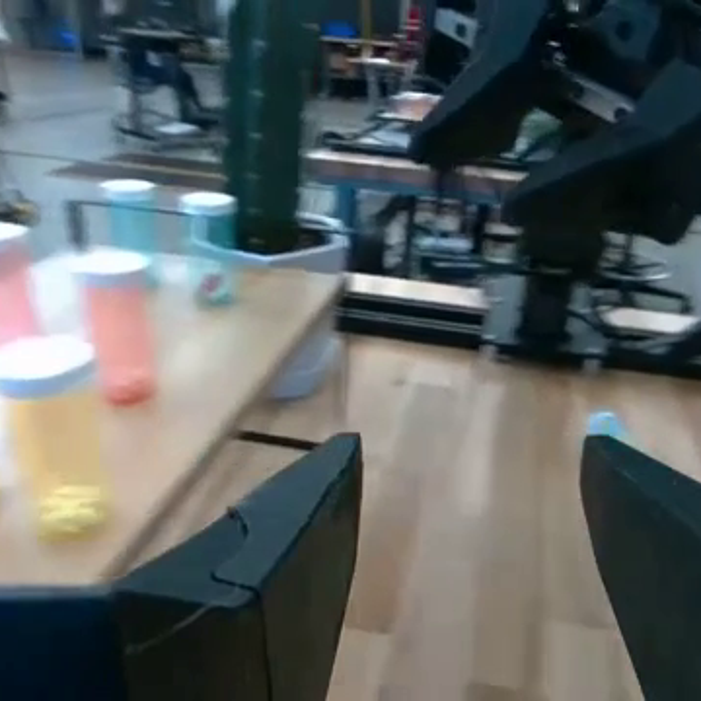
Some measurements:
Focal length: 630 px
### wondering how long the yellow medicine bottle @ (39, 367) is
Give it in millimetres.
It's 65 mm long.

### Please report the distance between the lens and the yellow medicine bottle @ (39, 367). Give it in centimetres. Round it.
18 cm.

